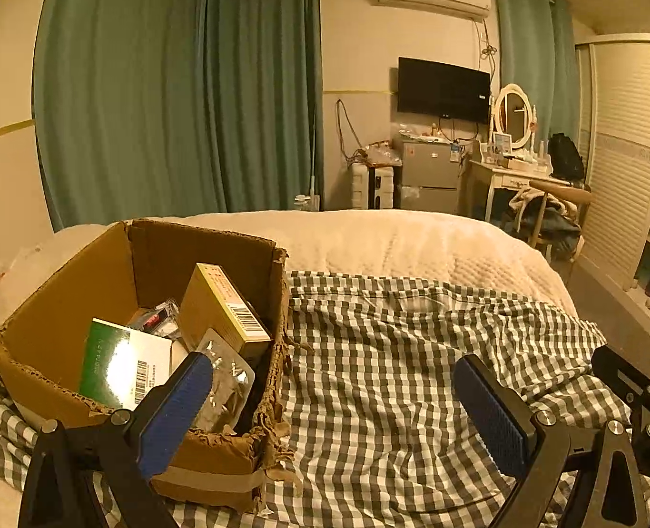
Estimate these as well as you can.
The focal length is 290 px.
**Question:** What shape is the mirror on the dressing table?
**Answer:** The mirror is oval.

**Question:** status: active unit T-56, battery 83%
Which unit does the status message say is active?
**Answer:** T-56

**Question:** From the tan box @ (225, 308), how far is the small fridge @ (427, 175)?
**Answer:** around 182.2cm

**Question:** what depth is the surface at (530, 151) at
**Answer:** around 179.6cm

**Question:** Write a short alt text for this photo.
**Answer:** Robot grippers over a bed in a bedroom

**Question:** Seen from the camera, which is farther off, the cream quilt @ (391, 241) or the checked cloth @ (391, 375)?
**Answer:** the cream quilt

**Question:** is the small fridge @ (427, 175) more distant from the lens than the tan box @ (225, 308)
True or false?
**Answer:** true

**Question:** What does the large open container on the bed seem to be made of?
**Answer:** Corrugated cardboard

